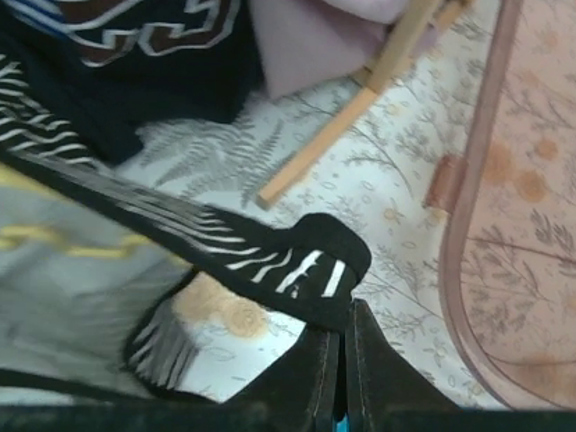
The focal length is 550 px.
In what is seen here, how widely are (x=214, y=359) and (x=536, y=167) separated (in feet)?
1.02

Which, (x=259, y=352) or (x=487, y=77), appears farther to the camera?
(x=259, y=352)

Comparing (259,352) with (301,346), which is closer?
(301,346)

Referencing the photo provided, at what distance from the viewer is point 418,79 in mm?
461

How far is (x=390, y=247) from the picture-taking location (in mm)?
428

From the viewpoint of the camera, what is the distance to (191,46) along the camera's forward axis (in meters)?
0.37

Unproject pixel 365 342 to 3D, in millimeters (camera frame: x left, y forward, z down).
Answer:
(-15, 105, 25)

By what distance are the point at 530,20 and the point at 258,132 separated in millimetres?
275

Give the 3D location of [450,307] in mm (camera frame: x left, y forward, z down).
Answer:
(-110, 359, 62)

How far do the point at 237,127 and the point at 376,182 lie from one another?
0.12 meters

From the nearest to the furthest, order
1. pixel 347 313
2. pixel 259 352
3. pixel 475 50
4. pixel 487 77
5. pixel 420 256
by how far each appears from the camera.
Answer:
pixel 347 313 < pixel 487 77 < pixel 259 352 < pixel 420 256 < pixel 475 50

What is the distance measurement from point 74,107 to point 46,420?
38.4 cm

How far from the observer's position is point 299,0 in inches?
12.11

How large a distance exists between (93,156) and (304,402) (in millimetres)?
352

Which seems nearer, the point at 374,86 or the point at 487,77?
the point at 487,77

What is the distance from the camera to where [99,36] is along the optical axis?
32.1 centimetres

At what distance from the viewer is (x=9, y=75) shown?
383mm

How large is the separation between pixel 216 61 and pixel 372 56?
111 mm

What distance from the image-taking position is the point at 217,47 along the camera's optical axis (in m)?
0.38

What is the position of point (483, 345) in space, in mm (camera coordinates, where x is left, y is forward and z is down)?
(-156, 418, 103)

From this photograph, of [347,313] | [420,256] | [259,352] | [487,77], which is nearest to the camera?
[347,313]

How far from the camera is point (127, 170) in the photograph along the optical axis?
422 mm

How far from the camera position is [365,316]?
125 mm
